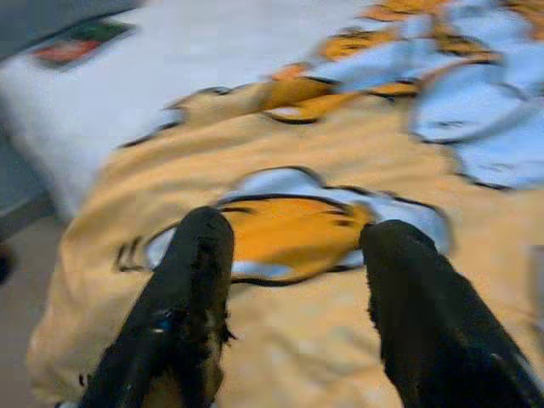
What's the distance to the spot at column 64, row 388 from the camera position? Give it in inches. Reply in plain English. -> Estimated at 14.9 inches.
distance from camera to the spot at column 379, row 27? Give it in inches. Reply in plain English. -> I'd say 22.3 inches.
Compare the depth of the spot at column 204, row 275 and the spot at column 205, row 168. Which is farther? Reply in plain English. -> The spot at column 205, row 168 is deeper.
How far does the spot at column 456, row 61 lie from the point of view of this shot? Give it in inches. Reply in plain English. -> 16.6 inches from the camera.
what is distance of the spot at column 407, row 121 to the camera
Give it in inches. Reply in plain English. -> The depth is 14.7 inches.
